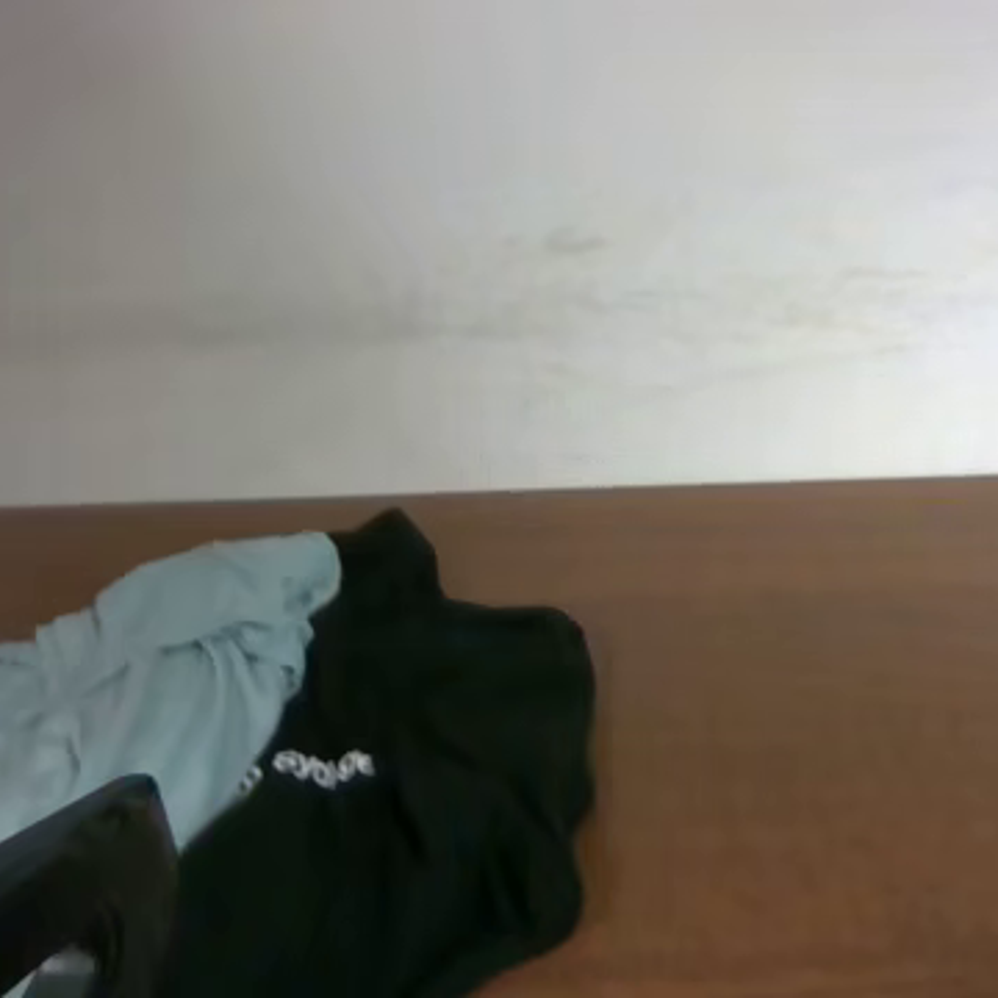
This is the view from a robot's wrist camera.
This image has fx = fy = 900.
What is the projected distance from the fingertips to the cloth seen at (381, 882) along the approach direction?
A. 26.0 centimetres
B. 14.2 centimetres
B
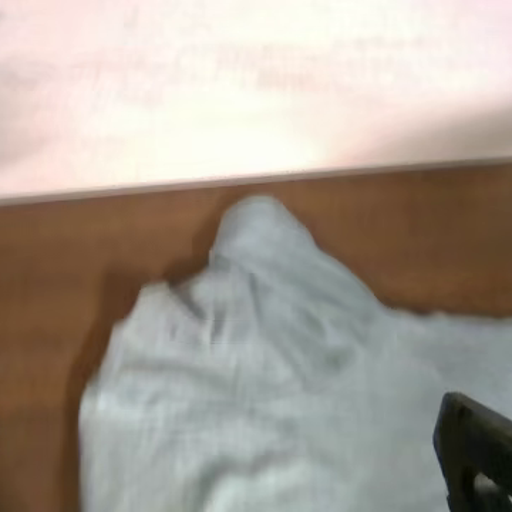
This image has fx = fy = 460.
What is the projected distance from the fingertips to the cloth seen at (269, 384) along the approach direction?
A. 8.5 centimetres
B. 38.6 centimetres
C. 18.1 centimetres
C
